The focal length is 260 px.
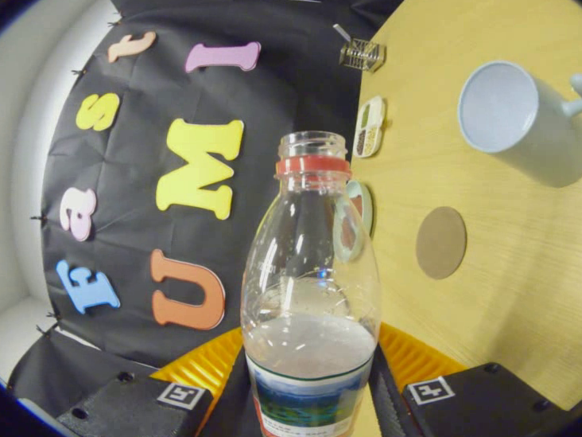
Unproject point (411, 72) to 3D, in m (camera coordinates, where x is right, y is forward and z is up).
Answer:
(0.263, 0.451, 0.377)

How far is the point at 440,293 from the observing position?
0.287 meters

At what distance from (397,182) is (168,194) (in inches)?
28.31

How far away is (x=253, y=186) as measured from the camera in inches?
32.30

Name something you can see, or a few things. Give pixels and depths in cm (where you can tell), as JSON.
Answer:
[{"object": "little tray", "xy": [369, 126], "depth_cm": 65.1}, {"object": "wooden table", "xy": [552, 307]}, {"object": "round brown coaster", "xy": [440, 242], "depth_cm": 31.6}, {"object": "small metal wire rack", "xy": [362, 54]}, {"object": "clear plastic bottle", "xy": [310, 301]}, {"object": "pale blue cup", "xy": [516, 121]}]

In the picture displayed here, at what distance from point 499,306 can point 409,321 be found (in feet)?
0.613

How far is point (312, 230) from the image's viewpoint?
9.6cm

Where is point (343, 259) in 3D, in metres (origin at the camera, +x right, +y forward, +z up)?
(0.019, 0.093, -0.017)

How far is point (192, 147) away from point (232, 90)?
27.5cm

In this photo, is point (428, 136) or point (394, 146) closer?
point (428, 136)

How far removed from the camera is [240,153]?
2.683 feet

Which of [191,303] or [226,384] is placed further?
[191,303]

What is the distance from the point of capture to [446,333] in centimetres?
24.8

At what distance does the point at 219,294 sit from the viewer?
2.749 feet

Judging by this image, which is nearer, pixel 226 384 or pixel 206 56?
pixel 226 384

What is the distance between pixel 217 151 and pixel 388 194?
571 millimetres

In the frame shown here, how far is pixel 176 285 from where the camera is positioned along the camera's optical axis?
84.2 centimetres

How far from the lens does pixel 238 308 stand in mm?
838
